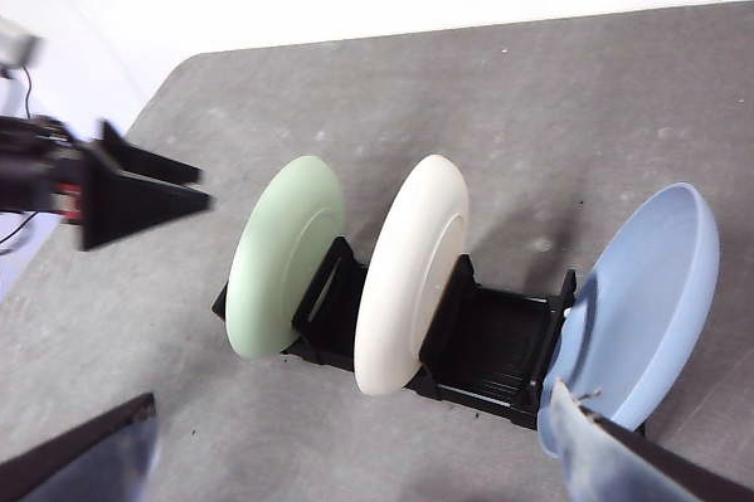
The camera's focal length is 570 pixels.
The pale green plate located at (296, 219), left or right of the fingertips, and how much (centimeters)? left by 5.3 cm
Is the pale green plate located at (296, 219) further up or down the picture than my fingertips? up
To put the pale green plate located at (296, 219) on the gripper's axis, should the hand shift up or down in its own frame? down
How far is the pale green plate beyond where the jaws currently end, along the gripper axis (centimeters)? about 35.3 cm
